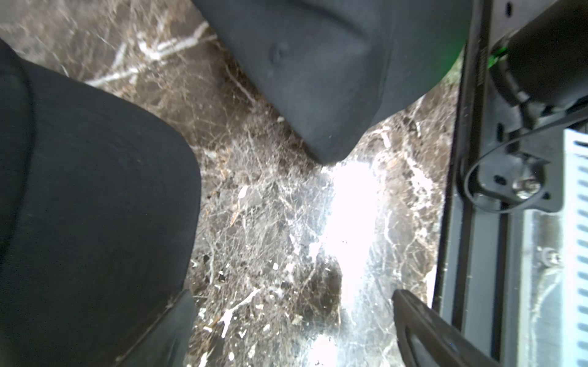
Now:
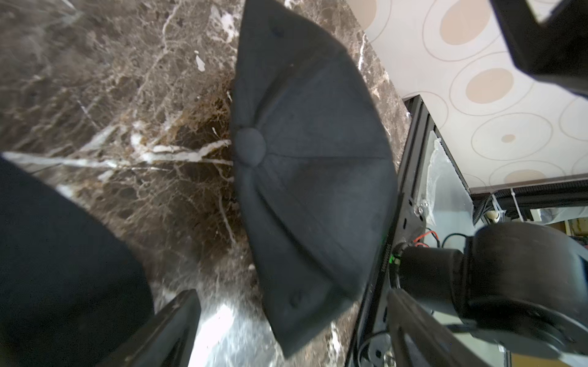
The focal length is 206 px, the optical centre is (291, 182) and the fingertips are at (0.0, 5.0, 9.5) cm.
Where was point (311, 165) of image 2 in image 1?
out of view
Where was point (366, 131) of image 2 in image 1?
out of view
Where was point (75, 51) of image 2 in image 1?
[84, 3]
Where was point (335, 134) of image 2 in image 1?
out of view
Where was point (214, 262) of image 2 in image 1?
[241, 122]
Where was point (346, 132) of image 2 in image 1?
out of view
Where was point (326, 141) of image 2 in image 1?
out of view
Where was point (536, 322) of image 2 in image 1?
out of view
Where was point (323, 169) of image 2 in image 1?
out of view
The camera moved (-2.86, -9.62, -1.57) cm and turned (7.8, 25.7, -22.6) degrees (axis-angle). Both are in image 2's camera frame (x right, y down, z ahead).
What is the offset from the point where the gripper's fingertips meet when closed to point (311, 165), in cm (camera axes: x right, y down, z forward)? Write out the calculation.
Same point in image 1: out of view, so can't triangulate
Depth ≈ 10.3 cm
Right of the camera = (x - centre x) * depth / focal length = (311 - 291) * 10.3 / 206 = 1.0 cm
Down from the camera = (y - centre y) * depth / focal length = (165 - 182) * 10.3 / 206 = -0.9 cm
From the fingertips = (right, down, depth) - fingertips = (1.0, -0.9, 10.3) - (0.0, 5.0, 9.5) = (1.0, -5.9, 0.8) cm
Would the fingertips close on that exact spot? no
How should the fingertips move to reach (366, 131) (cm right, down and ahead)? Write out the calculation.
Same point in image 1: out of view, so can't triangulate
Depth ≈ 11.6 cm
Right of the camera ≈ 4.2 cm
Down from the camera ≈ -2.7 cm
From the fingertips = (right, down, depth) - fingertips = (4.2, -2.7, 11.6) - (0.0, 5.0, 9.5) = (4.2, -7.7, 2.1) cm
Would the fingertips close on that exact spot? no
